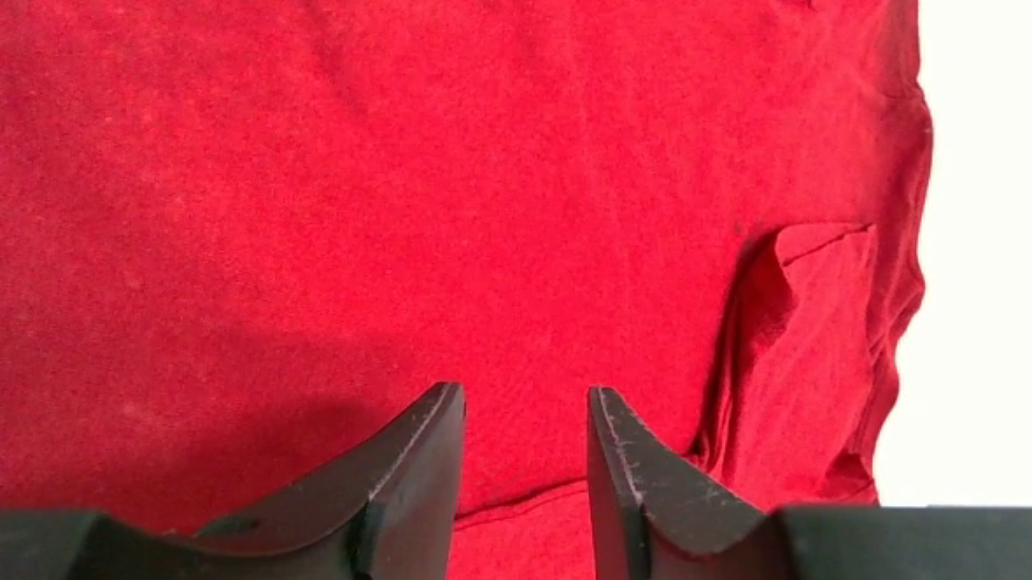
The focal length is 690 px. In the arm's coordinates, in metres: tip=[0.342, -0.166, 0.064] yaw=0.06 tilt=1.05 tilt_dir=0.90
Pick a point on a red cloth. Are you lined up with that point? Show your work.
Red cloth: at (344, 151)
Spot straight below the gripper: (387, 365)
Offset right in the picture ≈ -0.011 m
Offset up in the picture ≈ 0.054 m
Picture right, in the arm's axes = (cos(yaw), sin(yaw)) = (cos(0.06), sin(0.06)) = (0.998, 0.060)
Picture up, in the arm's axes = (-sin(yaw), cos(yaw)) = (-0.060, 0.998)
Move = offset right × picture right + offset up × picture up = -0.011 × (0.998, 0.060) + 0.054 × (-0.060, 0.998) = (-0.014, 0.053) m
New position = tip + move = (0.342, -0.166) + (-0.014, 0.053) = (0.328, -0.113) m
Distance to move = √((-0.014)² + 0.053²) = 0.055 m
Lined up (within 0.02 m)? 0.055 ≥ 0.02, so no
